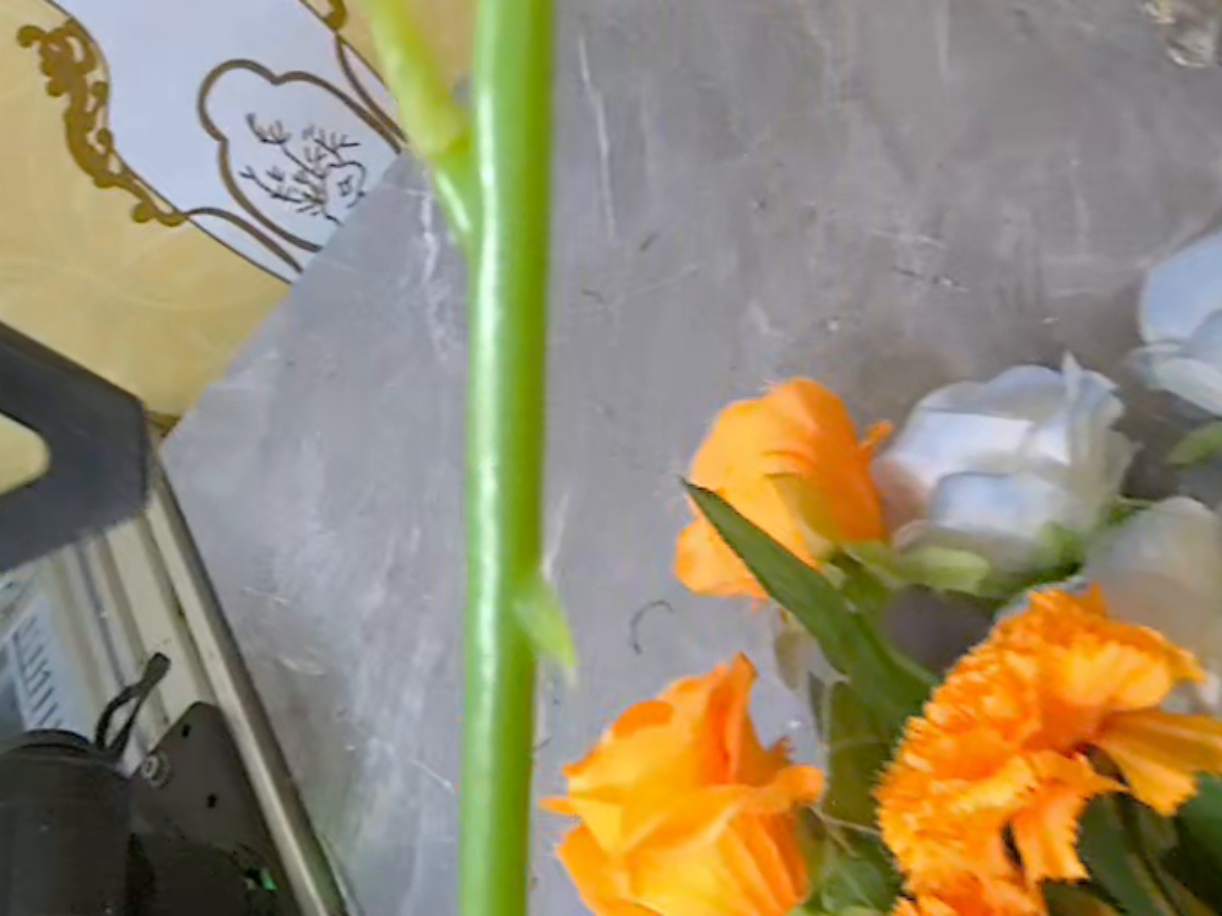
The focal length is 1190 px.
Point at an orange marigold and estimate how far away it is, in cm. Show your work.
Pixel: (1046, 729)
Edge pixels: (901, 863), (1176, 646)
Size in pixels = √((1176 − 901)² + (863 − 646)²) = 350 px
True size ≈ 6.5 cm
Distance from the camera = focal length × true size ÷ size in pixels = 1190 × 6.5 ÷ 350 = 22.1 cm
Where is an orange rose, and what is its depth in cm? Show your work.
Pixel: (679, 854)
Edge pixels: (580, 893), (789, 761)
Size in pixels = √((789 − 580)² + (893 − 761)²) = 247 px
True size ≈ 5.7 cm
Distance from the camera = focal length × true size ÷ size in pixels = 1190 × 5.7 ÷ 247 = 27.5 cm
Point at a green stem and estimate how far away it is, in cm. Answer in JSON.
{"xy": [503, 538], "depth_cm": 7.4}
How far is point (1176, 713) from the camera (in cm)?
24.0
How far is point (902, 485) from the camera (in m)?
0.34
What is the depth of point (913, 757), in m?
0.25
